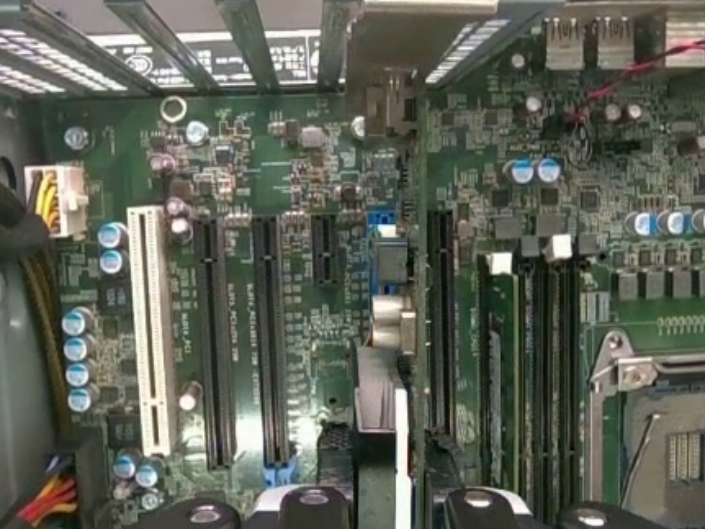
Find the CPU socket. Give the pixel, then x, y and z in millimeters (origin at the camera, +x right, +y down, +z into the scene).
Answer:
(691, 446), at (131, 70, 249)

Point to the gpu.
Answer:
(385,339)

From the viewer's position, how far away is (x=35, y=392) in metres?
0.221

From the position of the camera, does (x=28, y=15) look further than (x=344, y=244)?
No

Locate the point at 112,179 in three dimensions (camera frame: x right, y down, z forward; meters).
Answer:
(-0.085, -0.030, 0.225)

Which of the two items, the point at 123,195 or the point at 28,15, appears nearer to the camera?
the point at 28,15

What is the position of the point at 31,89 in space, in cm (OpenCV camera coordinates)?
(-10.1, -5.5, 20.0)

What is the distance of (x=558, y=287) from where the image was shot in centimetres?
23.6

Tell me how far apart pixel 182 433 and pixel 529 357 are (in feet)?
0.427

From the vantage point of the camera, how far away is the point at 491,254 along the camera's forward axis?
22.1 cm

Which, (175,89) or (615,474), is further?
(615,474)

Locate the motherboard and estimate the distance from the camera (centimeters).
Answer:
(306, 159), 22.9 centimeters

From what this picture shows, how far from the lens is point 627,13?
0.206 meters

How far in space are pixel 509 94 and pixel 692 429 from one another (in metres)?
0.147

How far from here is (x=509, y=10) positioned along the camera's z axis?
12.9 centimetres

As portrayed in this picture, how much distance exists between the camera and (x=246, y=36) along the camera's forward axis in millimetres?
149

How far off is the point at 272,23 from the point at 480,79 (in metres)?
0.109

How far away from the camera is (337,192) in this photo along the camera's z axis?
23.1 centimetres

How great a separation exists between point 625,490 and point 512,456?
0.048 meters

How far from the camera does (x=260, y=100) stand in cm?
22.6
